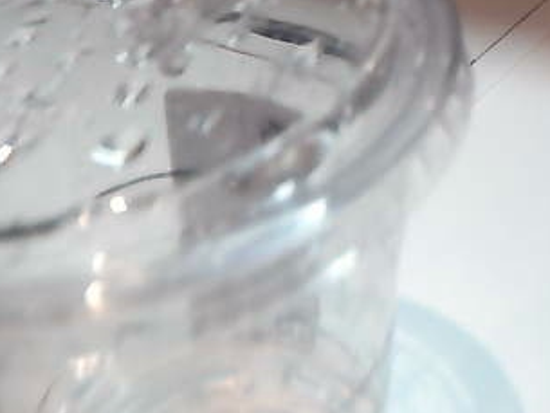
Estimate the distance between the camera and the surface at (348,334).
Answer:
22.5 cm.
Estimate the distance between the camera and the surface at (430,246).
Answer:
25.4 cm.
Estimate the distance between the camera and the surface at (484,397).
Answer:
20.8 cm.
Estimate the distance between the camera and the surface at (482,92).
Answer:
31.6 cm.
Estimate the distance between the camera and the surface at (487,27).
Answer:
35.3 cm.
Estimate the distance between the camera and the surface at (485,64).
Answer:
33.2 cm.
